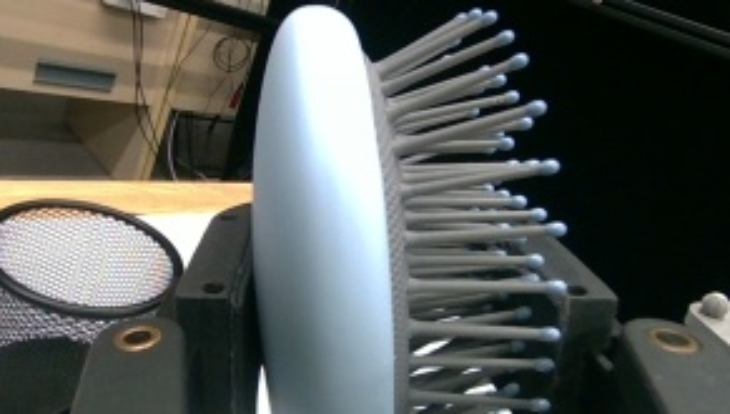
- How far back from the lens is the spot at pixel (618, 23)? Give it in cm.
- Looks like 112.9 centimetres.
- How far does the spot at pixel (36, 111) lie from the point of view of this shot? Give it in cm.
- Around 191.1 centimetres.
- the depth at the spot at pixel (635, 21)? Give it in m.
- Somewhere near 1.099 metres.
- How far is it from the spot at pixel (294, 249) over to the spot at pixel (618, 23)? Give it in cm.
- Somewhere around 123.0 centimetres.
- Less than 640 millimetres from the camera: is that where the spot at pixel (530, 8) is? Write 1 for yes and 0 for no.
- 0
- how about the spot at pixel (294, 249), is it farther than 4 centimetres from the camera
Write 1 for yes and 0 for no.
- 1
